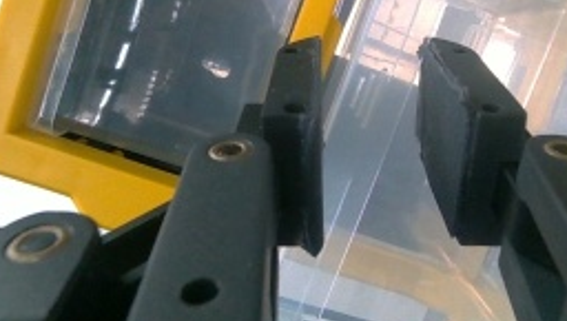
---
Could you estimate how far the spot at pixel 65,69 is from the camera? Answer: About 0.181 metres
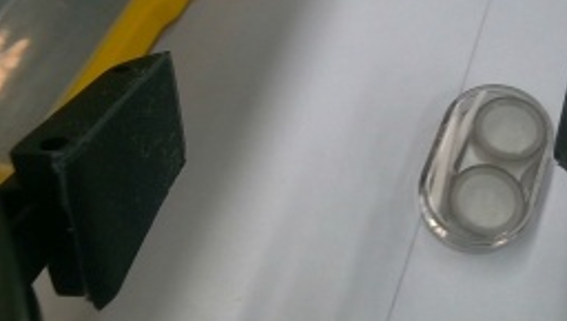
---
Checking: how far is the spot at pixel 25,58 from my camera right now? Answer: About 0.196 metres
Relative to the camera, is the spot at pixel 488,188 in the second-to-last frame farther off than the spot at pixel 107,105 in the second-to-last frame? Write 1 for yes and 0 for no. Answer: 0
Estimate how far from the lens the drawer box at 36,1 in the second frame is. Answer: About 0.192 metres
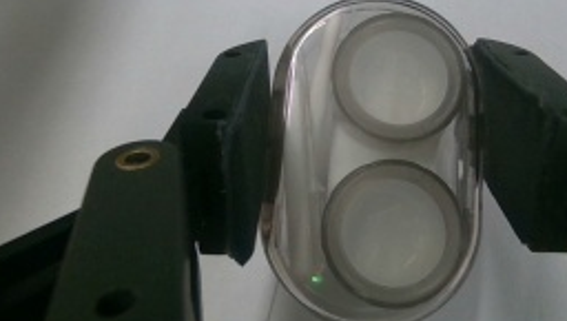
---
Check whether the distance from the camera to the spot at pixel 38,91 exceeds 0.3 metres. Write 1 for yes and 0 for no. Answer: 0
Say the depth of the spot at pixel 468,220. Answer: About 0.090 metres
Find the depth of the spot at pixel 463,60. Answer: About 0.097 metres
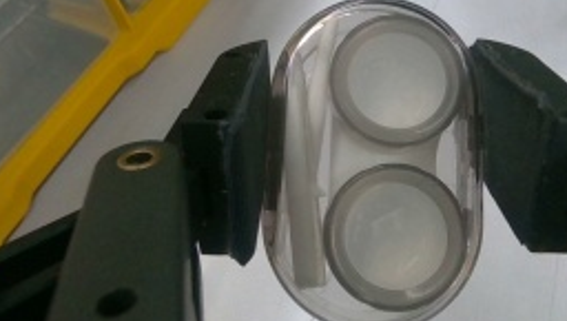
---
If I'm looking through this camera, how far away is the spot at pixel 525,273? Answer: About 0.202 metres
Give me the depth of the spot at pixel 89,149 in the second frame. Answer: About 0.076 metres
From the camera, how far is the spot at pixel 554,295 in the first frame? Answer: About 0.072 metres
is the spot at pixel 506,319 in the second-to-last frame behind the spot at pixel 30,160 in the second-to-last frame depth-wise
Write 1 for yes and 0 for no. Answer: 0
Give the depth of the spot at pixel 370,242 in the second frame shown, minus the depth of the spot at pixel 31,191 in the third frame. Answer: 0.042 metres
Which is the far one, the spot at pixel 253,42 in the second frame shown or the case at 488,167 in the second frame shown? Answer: The spot at pixel 253,42 in the second frame shown
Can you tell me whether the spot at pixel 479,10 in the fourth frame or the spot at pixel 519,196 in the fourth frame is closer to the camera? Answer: The spot at pixel 519,196 in the fourth frame
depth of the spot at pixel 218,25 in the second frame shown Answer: About 0.246 metres
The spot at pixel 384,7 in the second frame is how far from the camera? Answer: About 0.225 metres
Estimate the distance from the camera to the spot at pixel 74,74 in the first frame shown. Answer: About 0.185 metres
